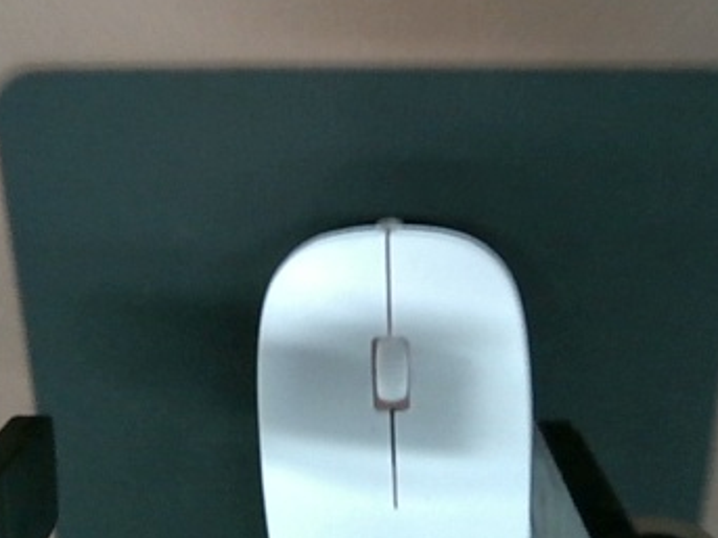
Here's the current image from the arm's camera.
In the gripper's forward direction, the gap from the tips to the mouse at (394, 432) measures 0.9 centimetres.
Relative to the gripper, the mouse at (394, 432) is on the right.
